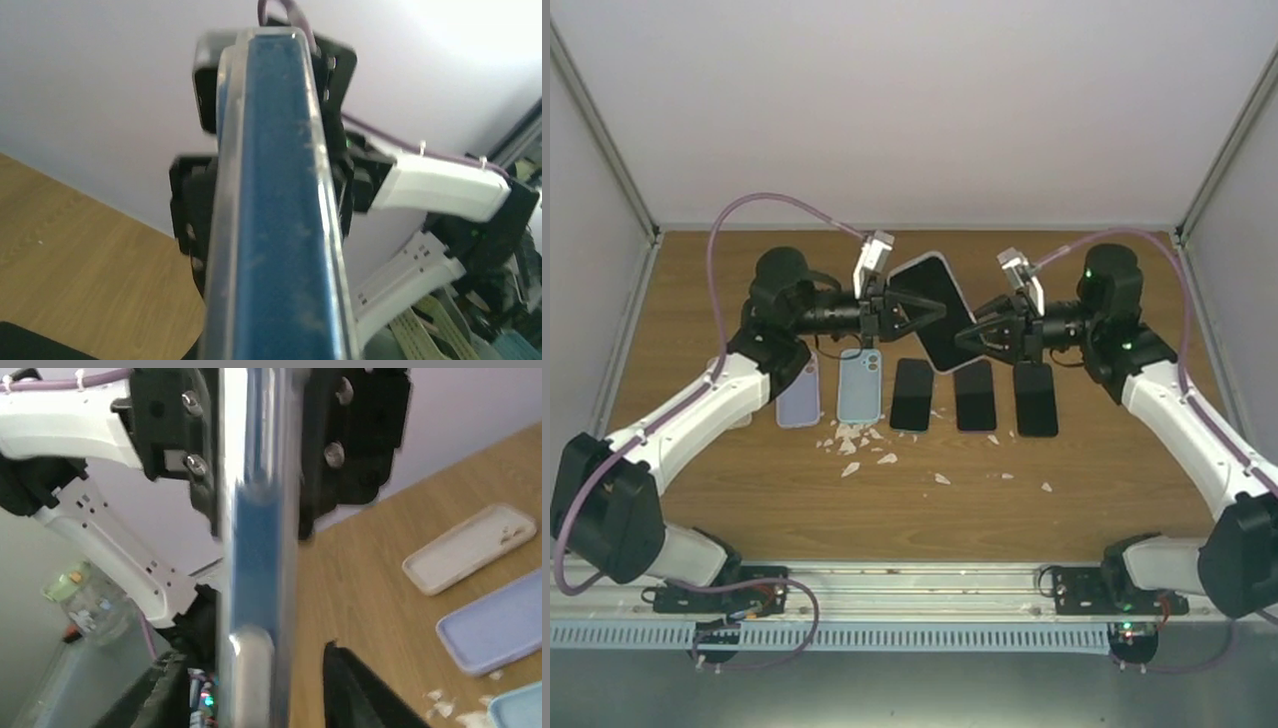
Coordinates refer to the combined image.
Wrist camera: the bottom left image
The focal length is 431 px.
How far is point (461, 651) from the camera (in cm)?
43.3
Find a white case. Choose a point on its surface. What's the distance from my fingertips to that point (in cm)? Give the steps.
Where the fingertips would meet: pixel (257, 671), depth ≈ 9.6 cm
White case: pixel (473, 548), depth ≈ 53.3 cm
Forward = object depth - fingertip depth = 53.3 - 9.6 = 43.7 cm
Right of the fingertips ≈ 27.2 cm
Down from the fingertips ≈ -0.4 cm
Total distance = √(forward² + right² + down²) = √(43.7² + 27.2² + (-0.4)²) = 51.5 cm
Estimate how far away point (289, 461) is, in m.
0.062
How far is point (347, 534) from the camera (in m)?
0.714
